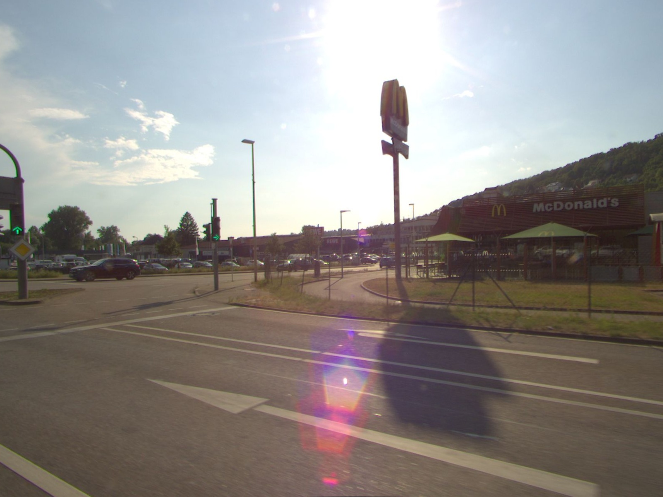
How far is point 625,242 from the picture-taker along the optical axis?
2810cm

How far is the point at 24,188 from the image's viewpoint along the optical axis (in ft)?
61.2

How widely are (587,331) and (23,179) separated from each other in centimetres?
2191

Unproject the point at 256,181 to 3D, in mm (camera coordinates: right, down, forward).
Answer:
(-4317, -3724, 23943)

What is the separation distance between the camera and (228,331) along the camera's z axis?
338 inches

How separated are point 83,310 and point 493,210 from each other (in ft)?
95.0

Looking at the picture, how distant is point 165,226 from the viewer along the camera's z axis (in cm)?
4639

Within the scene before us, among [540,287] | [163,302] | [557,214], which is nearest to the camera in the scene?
[163,302]

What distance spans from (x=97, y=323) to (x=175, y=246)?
38846 millimetres

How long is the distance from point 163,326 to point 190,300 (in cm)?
644

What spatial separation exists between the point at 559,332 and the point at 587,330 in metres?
0.52

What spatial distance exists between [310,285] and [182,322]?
1461 cm

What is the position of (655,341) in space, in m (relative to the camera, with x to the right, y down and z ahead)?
(5.58, 1.53, 6.69)

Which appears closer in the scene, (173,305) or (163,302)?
(173,305)

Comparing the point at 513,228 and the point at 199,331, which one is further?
the point at 513,228

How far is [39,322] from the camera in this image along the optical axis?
10184mm

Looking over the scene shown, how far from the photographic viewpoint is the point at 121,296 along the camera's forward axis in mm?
17157

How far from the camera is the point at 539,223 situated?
2974 cm

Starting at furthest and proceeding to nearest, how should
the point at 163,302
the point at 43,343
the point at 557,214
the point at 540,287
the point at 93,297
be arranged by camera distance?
the point at 557,214, the point at 540,287, the point at 93,297, the point at 163,302, the point at 43,343

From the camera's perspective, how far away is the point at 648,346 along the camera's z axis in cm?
664

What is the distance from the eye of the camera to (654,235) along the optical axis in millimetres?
21927

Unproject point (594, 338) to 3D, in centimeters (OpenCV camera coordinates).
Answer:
(476, 156, 709)
